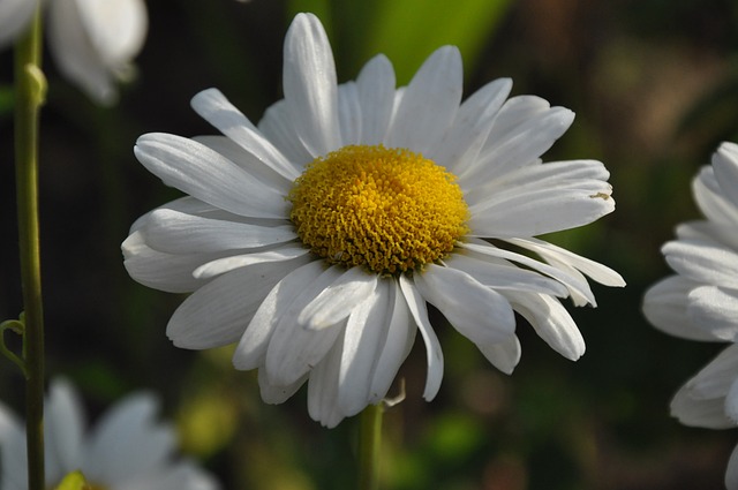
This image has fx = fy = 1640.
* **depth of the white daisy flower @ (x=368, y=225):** 22.7 cm
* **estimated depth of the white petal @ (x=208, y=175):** 22.6 cm
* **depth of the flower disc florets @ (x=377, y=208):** 22.9 cm
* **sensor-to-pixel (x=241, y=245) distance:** 22.1 cm
